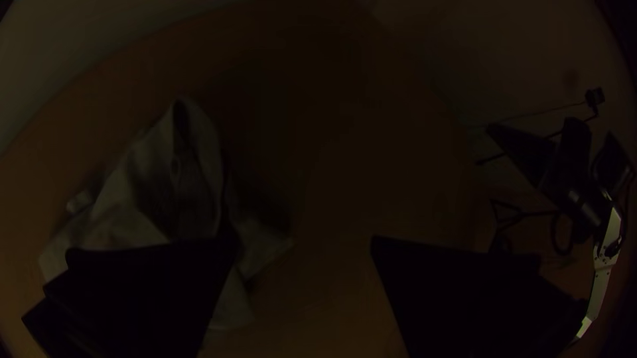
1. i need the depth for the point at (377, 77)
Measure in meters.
0.410 m
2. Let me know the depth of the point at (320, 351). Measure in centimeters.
25.4 cm
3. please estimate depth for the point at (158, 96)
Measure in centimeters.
25.7 cm
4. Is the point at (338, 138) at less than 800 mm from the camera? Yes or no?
yes
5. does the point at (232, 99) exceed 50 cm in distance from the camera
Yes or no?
no
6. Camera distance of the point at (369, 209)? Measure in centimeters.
33.0 cm
